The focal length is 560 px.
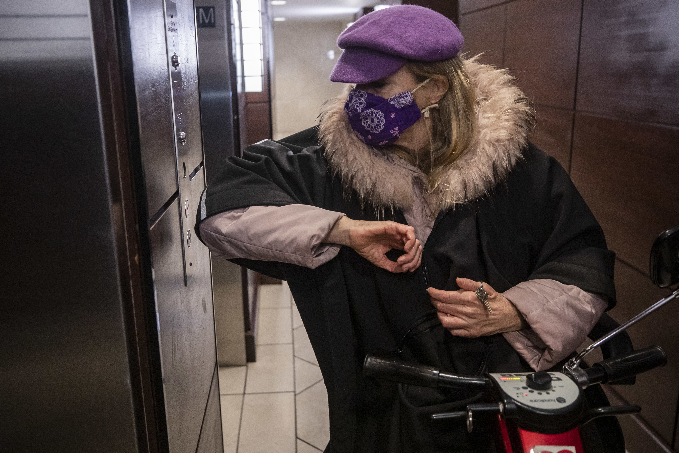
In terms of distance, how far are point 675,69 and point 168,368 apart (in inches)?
78.9

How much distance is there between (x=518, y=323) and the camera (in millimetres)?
1260

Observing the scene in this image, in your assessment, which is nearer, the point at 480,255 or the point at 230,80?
the point at 480,255

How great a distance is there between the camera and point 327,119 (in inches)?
56.2

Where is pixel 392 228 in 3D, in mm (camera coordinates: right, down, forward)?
(111, 3, 1186)

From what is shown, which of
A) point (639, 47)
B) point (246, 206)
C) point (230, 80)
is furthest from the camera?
point (230, 80)

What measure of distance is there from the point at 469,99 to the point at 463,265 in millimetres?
415

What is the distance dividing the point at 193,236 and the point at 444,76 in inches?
28.9

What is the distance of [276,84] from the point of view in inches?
596

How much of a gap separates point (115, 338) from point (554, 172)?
3.38 feet

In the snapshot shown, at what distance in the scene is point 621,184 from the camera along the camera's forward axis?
2403 millimetres

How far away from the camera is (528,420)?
0.98m

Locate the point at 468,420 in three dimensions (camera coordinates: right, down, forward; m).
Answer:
(0.23, 0.35, 1.03)

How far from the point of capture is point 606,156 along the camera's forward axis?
251 centimetres

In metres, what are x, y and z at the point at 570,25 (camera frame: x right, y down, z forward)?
(1.14, -1.00, 2.79)

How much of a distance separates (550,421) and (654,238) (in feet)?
4.91

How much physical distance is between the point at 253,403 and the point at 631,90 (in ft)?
7.39

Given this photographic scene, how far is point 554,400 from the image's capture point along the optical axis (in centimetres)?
99

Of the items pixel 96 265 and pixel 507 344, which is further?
pixel 507 344

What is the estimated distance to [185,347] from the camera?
131 centimetres

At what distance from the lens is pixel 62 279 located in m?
0.92

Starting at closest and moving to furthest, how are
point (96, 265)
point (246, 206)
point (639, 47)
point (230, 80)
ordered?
point (96, 265) < point (246, 206) < point (639, 47) < point (230, 80)
